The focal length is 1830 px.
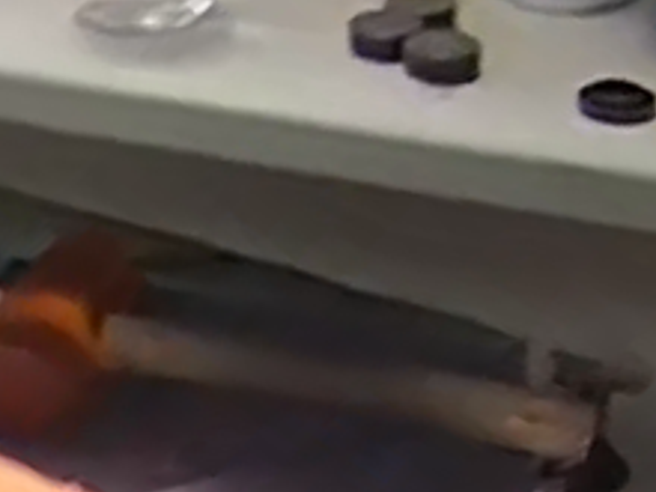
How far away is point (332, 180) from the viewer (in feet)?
2.47

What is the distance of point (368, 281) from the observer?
91.7cm

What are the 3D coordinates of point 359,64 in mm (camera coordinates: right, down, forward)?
(13, -78, 778)

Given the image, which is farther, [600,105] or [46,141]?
[46,141]

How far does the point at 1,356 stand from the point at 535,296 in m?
0.25

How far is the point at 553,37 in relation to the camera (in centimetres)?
81.3

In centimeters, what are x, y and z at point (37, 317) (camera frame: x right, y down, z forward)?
(-13.6, 3.3, 86.0)

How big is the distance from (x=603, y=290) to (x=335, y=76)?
0.519 feet

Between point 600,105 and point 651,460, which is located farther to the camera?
point 651,460

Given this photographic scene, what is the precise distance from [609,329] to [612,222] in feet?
0.55

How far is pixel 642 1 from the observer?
33.18 inches

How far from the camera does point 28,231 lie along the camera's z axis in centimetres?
104.3

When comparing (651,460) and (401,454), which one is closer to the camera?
(401,454)

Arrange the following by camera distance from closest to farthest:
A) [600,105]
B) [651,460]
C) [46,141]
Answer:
[600,105] < [46,141] < [651,460]

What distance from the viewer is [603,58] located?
0.78 m

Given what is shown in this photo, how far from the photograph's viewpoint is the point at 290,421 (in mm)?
859

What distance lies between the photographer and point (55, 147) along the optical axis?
82.1cm

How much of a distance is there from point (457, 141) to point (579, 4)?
156 mm

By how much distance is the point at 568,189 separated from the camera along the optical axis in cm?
70.6

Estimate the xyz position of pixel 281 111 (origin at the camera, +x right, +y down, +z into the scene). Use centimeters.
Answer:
(-1.9, -5.5, 74.7)

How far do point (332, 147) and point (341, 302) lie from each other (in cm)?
22.9

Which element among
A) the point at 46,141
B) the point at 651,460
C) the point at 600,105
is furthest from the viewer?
the point at 651,460

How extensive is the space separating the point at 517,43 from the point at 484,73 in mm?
42
